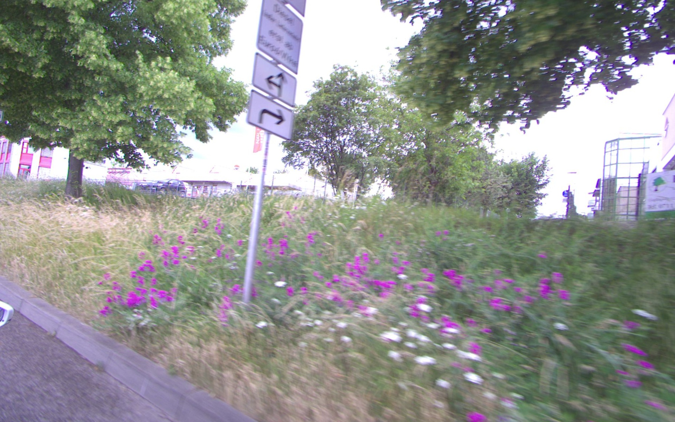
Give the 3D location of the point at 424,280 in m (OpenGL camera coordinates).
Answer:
(0.98, -0.67, -3.97)

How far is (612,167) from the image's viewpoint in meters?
41.8

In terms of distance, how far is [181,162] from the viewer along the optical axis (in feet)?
28.3

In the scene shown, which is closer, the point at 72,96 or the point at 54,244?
the point at 54,244

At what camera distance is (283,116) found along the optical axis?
3527mm

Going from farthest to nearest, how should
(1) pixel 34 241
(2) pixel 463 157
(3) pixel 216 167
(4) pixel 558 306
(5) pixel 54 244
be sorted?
(3) pixel 216 167 → (2) pixel 463 157 → (1) pixel 34 241 → (5) pixel 54 244 → (4) pixel 558 306

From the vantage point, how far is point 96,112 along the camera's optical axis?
7980mm

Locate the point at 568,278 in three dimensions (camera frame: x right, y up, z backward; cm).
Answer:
(295, -71, -445)

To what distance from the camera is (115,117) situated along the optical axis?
26.4ft

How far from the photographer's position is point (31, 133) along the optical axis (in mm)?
10167

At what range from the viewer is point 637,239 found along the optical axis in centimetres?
526

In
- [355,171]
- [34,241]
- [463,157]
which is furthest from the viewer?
[463,157]

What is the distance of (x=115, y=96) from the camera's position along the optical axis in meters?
8.63

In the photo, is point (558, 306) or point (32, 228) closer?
point (558, 306)

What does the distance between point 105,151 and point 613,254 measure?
34.2ft

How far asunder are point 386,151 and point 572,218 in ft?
33.8

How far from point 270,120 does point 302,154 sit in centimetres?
1265

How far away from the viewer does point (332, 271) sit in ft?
15.4

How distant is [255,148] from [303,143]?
16644 mm

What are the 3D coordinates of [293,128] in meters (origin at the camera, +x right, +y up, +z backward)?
(-0.46, 0.89, -3.49)

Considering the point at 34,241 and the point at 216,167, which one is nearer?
the point at 34,241

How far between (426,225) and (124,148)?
27.1ft

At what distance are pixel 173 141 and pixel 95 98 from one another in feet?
6.05
